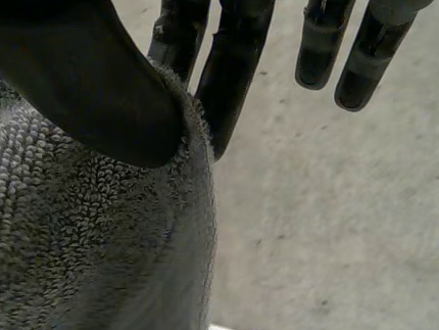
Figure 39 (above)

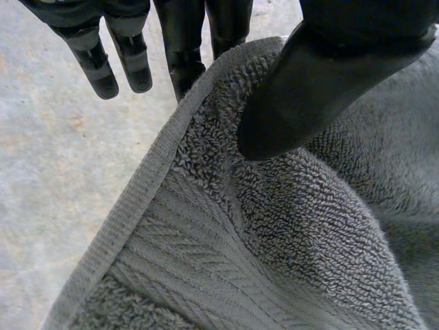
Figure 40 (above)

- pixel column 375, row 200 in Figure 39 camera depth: 59.4 cm
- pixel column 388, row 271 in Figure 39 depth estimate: 58.3 cm
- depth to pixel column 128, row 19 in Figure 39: 71.2 cm
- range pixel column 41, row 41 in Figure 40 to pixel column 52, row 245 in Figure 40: 45.9 cm
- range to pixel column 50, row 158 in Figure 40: 60.4 cm
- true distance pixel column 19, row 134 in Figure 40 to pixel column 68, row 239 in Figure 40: 25.5 cm
